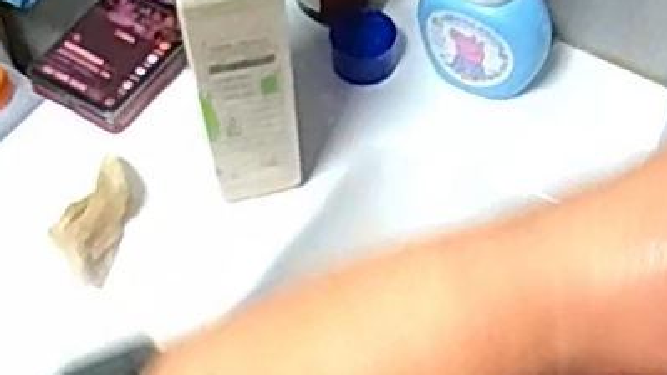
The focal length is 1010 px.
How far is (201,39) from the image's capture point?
530mm

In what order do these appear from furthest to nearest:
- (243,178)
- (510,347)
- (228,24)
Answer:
(243,178)
(228,24)
(510,347)

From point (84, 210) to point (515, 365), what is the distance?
451 millimetres

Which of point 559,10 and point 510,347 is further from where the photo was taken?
point 559,10

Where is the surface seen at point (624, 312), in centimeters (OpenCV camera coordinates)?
(6.5, 2.8, 22.0)

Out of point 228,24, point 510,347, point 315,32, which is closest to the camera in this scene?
point 510,347

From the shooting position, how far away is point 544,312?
0.226m

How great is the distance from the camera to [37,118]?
0.704 meters

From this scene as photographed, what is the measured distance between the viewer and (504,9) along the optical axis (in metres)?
0.635

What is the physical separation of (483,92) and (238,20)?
0.225 meters

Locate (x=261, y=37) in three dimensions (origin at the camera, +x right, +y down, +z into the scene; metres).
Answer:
(-0.037, -0.080, 0.543)

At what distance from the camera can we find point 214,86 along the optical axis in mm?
565

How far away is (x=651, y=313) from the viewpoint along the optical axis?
21.7 cm

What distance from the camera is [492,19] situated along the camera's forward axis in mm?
641

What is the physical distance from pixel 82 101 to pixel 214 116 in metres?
0.145

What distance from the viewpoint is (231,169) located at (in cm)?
62.8

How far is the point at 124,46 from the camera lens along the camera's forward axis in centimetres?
70.7

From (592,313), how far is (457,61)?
47.2cm

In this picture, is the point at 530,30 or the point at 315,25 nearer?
the point at 530,30

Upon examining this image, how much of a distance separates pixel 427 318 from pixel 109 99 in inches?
19.25

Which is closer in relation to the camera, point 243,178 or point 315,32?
point 243,178

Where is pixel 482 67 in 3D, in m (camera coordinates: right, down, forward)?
(0.100, -0.080, 0.669)

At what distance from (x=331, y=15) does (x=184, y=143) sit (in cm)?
13.8
